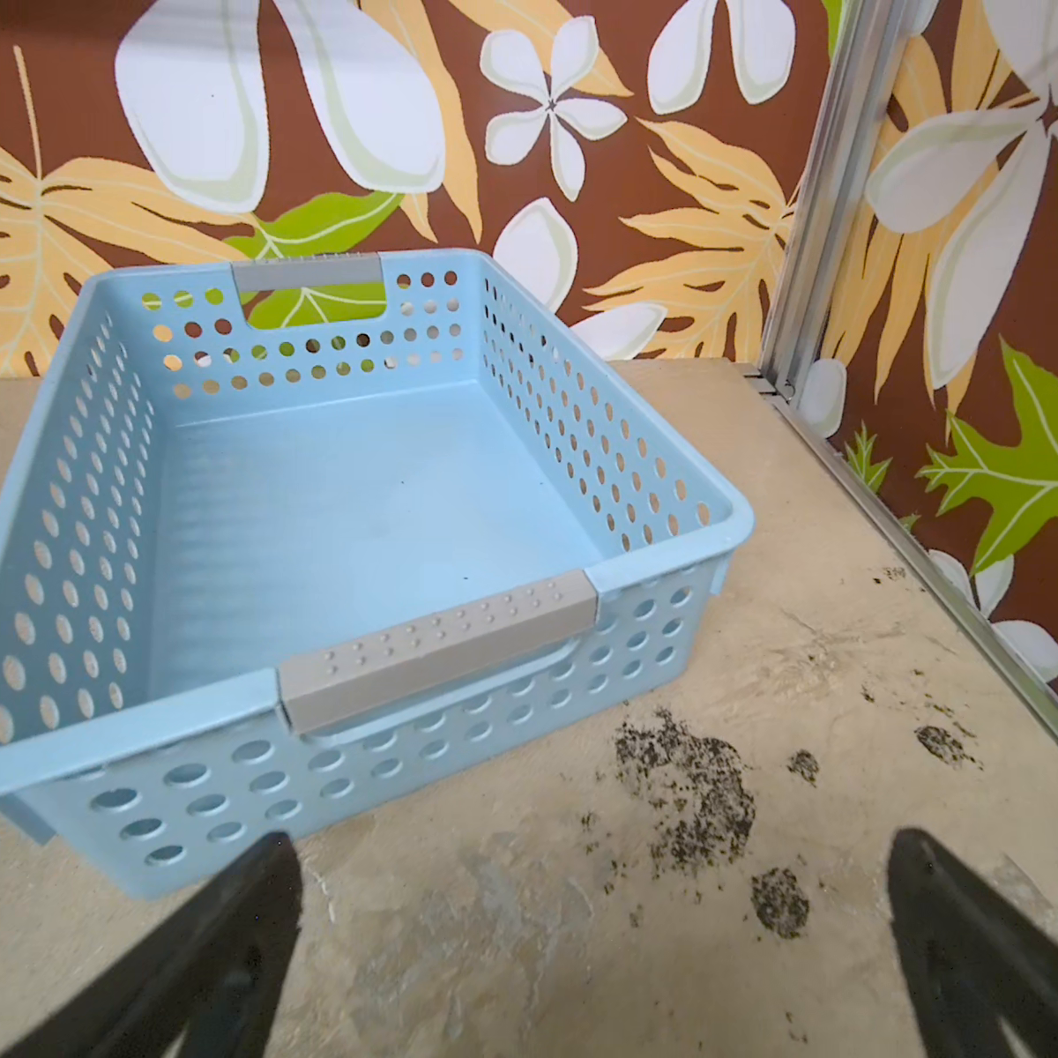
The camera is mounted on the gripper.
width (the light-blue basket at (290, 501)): 21.1 cm.
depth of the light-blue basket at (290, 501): 30.5 cm.
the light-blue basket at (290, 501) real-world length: 32.7 cm.
